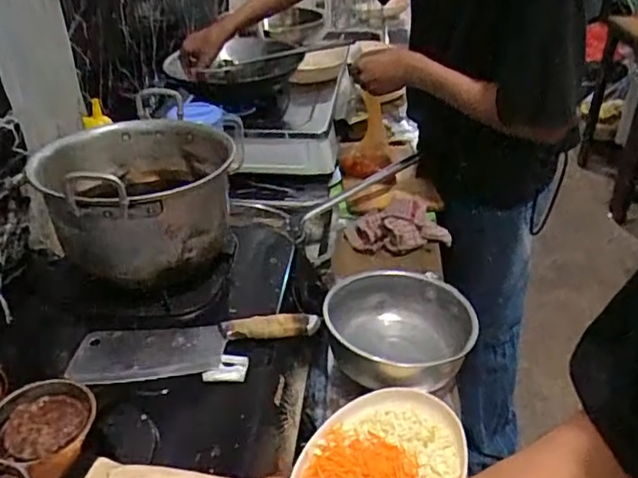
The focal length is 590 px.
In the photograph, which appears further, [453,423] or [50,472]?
[453,423]

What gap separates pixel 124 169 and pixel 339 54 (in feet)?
2.234

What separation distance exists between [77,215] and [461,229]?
787 mm

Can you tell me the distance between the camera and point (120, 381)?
24.10 inches

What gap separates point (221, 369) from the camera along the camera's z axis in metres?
0.630

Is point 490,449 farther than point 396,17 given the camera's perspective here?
No

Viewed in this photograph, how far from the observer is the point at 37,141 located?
2.763 feet

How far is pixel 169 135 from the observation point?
79.1cm

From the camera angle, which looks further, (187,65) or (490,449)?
(490,449)

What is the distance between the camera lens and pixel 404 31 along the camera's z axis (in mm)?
1916

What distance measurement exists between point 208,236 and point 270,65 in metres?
0.563

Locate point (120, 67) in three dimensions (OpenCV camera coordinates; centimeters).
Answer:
(-37.4, -32.5, 111.7)

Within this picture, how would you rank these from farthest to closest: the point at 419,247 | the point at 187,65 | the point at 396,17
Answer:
the point at 396,17, the point at 187,65, the point at 419,247

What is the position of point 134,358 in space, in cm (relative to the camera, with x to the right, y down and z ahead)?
(-19.8, 12.9, 63.5)

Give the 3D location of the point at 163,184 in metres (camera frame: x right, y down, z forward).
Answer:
(-0.219, -0.076, 0.837)

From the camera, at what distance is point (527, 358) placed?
5.423 feet

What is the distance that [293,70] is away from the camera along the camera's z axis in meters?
1.200

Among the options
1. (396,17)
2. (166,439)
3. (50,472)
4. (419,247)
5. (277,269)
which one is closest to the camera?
(50,472)

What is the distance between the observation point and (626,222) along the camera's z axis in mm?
2051

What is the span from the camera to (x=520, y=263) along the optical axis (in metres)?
1.189

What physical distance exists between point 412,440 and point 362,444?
0.184ft

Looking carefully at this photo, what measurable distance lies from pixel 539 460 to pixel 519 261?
34.35 inches

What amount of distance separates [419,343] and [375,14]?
57.64 inches
